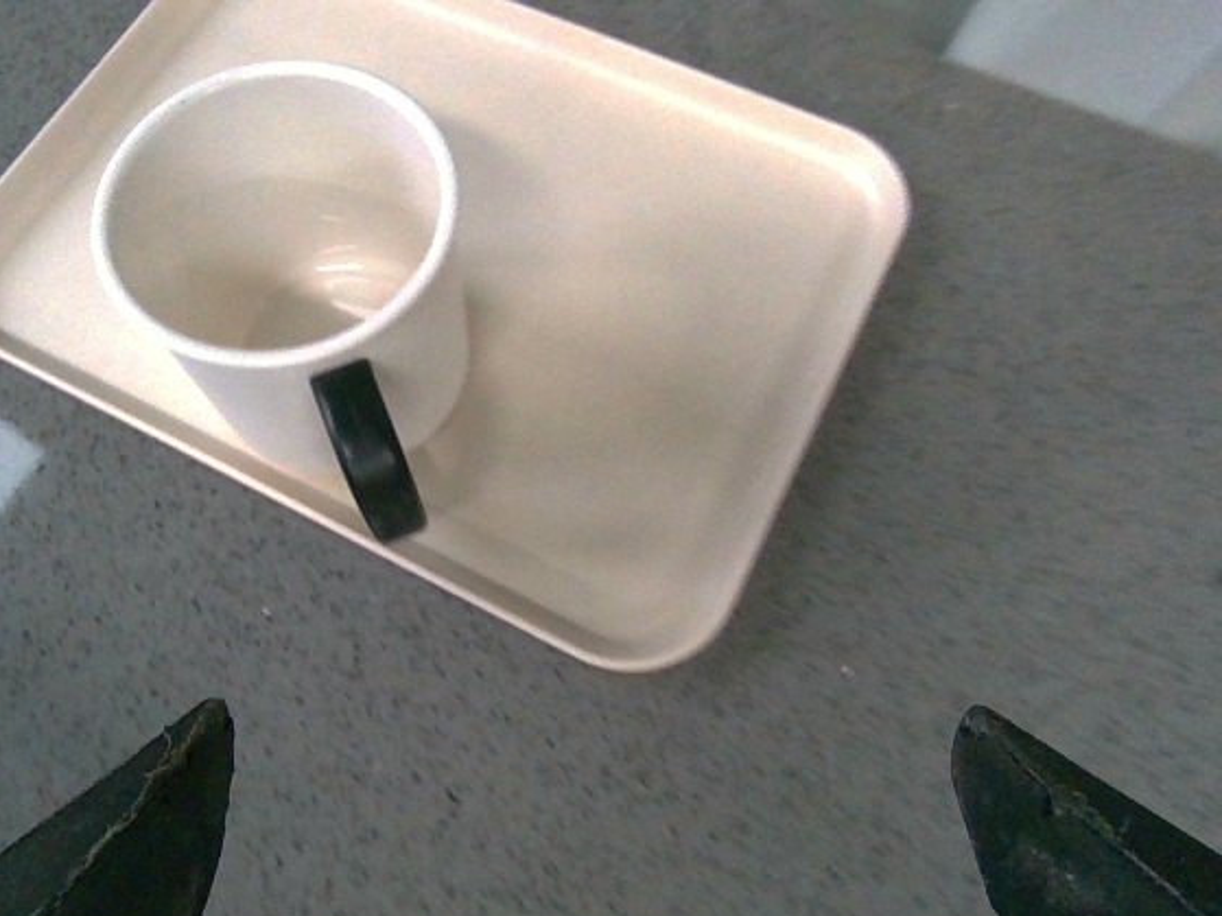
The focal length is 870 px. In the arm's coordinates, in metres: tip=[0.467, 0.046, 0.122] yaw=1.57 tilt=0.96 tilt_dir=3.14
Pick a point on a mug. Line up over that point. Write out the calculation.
Mug: pixel (276, 208)
Where the gripper would land: (536, 858)
Offset right in the picture ≈ -0.085 m
Offset up in the picture ≈ 0.181 m
Picture right, in the arm's axes = (cos(yaw), sin(yaw)) = (cos(1.57), sin(1.57)) = (0.001, 1.000)
Picture up, in the arm's axes = (-sin(yaw), cos(yaw)) = (-1.000, 0.001)
Move = offset right · picture right + offset up · picture up = -0.085 · (0.001, 1.000) + 0.181 · (-1.000, 0.001) = (-0.181, -0.085) m
Goal = tip + move = (0.467, 0.046) + (-0.181, -0.085) = (0.286, -0.039) m
Length of the move = √((-0.181)² + (-0.085)²) = 0.200 m
Lined up before moving (within 0.02 m)? 0.200 ≥ 0.02, so no
